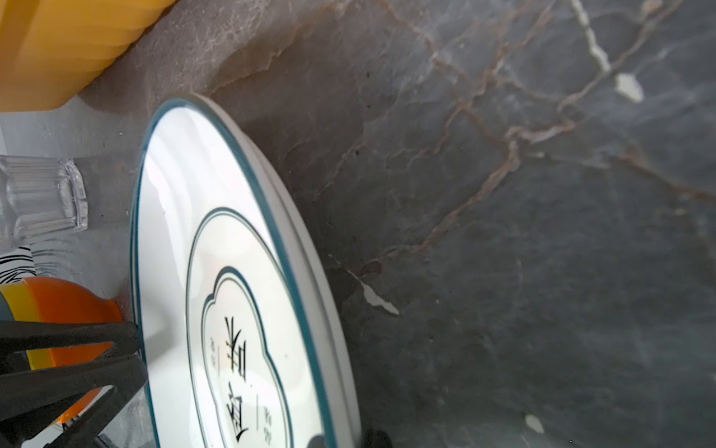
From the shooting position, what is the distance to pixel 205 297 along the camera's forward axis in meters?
0.177

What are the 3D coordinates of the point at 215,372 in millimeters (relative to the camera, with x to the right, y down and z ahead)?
(-70, 68, 179)

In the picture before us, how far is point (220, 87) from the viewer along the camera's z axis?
0.552 ft

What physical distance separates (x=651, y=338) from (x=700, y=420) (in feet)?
0.055

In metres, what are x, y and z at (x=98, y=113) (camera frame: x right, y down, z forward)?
(-0.194, -0.076, 0.278)

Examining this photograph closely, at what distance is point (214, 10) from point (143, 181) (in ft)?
0.261

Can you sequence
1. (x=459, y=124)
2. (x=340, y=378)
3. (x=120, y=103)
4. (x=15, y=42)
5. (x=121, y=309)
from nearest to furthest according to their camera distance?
1. (x=340, y=378)
2. (x=459, y=124)
3. (x=15, y=42)
4. (x=120, y=103)
5. (x=121, y=309)

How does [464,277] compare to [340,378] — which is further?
[464,277]

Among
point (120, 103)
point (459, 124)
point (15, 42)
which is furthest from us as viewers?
point (120, 103)

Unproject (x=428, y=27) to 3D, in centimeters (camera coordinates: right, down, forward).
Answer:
(1.8, -4.8, 10.2)

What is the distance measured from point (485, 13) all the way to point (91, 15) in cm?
15.6

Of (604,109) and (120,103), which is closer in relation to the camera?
(604,109)

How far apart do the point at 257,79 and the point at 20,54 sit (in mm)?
114

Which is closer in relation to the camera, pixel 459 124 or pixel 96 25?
pixel 459 124

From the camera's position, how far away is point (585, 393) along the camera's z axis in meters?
0.090

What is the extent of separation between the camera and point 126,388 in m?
0.180

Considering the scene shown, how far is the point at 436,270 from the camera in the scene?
111 millimetres

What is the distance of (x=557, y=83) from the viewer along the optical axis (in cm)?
8.5

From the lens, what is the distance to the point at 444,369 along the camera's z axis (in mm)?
114

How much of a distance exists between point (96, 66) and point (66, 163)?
168mm

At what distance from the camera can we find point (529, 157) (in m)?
0.090

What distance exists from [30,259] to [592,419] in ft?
2.730

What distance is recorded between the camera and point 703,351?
7.5cm
